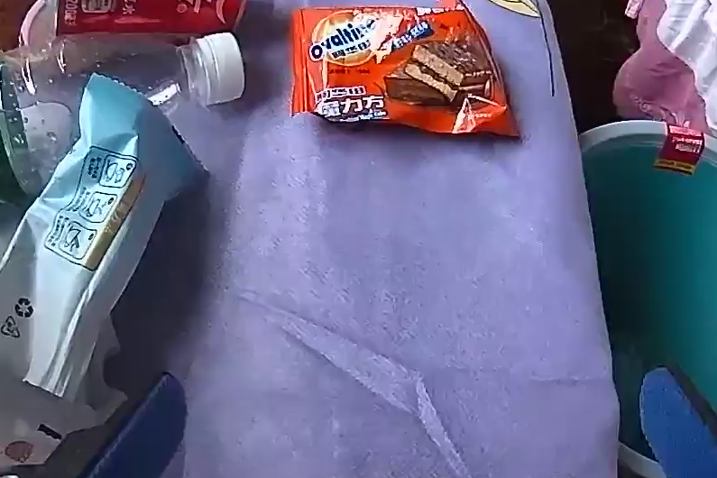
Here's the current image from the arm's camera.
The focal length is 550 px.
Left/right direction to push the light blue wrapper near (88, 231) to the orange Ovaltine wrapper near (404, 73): right.
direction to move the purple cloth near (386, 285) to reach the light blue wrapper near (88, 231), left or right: left
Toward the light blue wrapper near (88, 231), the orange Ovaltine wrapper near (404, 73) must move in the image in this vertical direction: down.
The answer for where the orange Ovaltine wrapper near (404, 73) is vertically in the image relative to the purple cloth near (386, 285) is up.
